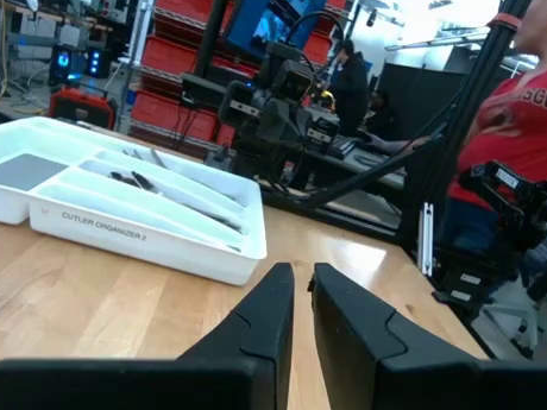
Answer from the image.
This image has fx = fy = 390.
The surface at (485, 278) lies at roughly 80.5 cm from the camera.
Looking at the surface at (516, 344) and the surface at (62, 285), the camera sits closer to the surface at (62, 285).
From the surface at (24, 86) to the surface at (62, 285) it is 463.1 cm.
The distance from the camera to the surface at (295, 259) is 56.9 cm.
